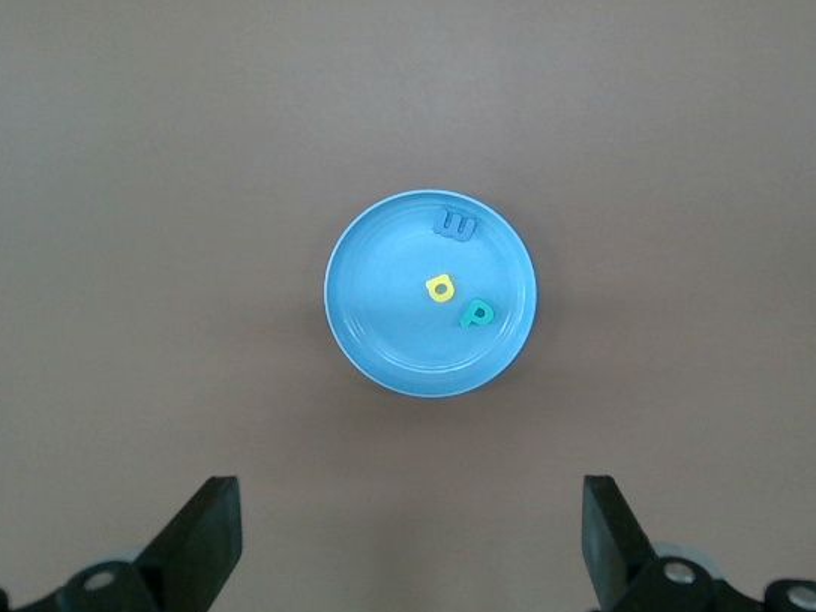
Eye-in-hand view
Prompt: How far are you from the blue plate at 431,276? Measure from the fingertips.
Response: 40.0 cm

